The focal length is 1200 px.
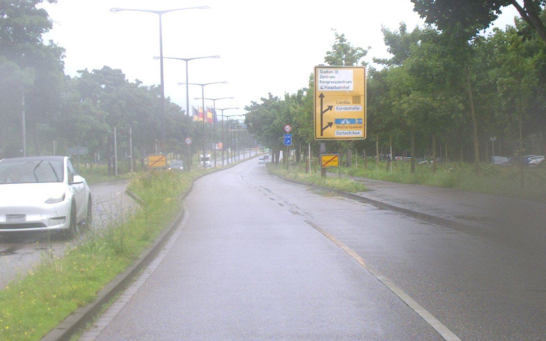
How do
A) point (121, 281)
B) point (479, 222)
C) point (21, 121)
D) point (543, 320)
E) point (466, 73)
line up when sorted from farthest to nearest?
point (21, 121), point (466, 73), point (479, 222), point (121, 281), point (543, 320)

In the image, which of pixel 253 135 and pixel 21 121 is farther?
pixel 21 121

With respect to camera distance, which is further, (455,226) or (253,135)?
(253,135)

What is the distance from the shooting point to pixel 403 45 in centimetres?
7018

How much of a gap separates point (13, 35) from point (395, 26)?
72.0ft

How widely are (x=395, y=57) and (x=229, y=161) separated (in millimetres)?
13100

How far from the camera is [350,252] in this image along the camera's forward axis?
19.2 m

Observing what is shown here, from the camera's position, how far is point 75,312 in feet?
34.3

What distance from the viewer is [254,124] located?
69.8 m

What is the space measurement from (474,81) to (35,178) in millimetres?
30387

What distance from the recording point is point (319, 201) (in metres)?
69.3

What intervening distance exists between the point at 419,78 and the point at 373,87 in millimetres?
9866

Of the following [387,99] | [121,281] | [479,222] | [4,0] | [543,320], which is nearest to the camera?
[543,320]

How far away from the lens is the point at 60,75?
71442 millimetres

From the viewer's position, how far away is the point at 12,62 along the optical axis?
64928 millimetres

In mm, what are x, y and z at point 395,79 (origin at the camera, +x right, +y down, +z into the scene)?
(7241, -5332, 71276)

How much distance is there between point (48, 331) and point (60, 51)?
5886 cm

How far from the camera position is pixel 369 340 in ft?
33.3

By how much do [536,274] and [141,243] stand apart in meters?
5.80

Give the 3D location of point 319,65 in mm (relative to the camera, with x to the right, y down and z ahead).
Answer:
(2662, -6017, 69202)

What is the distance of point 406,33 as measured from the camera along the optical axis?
69.9m

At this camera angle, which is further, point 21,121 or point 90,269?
point 21,121

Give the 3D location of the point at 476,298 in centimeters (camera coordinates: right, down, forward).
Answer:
(225, 141, 1334)
